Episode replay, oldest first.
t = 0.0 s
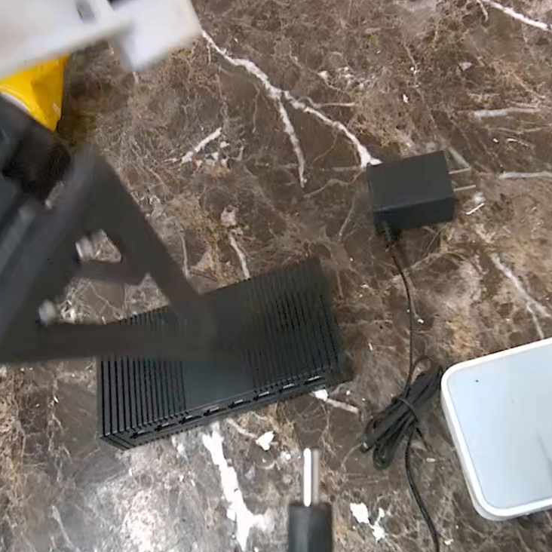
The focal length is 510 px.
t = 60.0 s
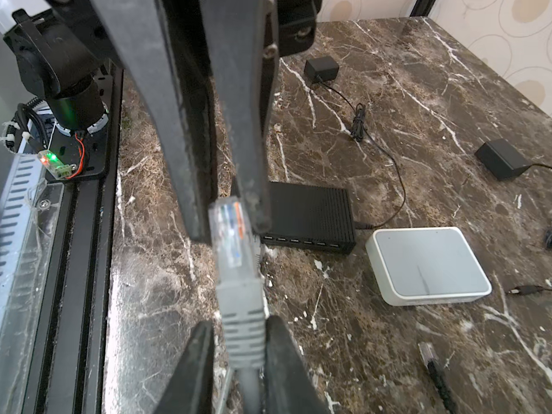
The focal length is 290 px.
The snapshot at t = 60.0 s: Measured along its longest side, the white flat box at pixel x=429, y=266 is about eleven centimetres.
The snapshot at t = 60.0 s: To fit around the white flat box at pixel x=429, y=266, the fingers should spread eight centimetres.
